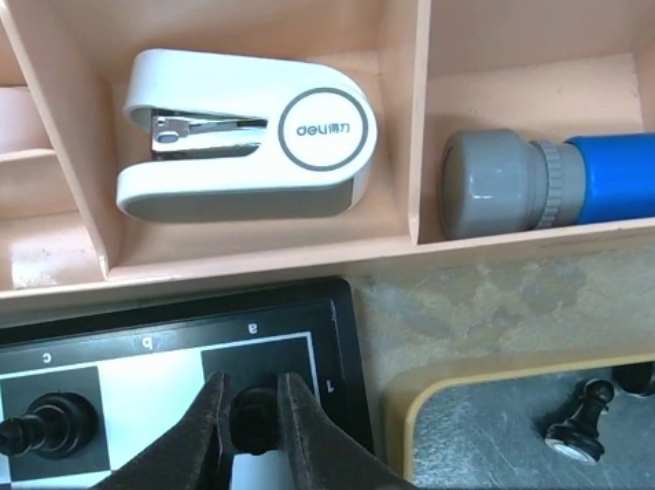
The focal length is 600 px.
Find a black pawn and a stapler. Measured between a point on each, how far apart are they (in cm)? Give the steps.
Black pawn: pixel (646, 376), depth ≈ 16.8 cm
Stapler: pixel (261, 122), depth ≈ 14.3 cm
Offset in the image plane ≈ 12.6 cm
Depth offset = 16.8 − 14.3 = 2.5 cm
Straight-line distance = √(offset in the image plane² + depth offset²) = √(12.6² + 2.5²) = 12.8 cm
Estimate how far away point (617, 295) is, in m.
0.18
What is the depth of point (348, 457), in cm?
9.0
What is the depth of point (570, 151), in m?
0.16
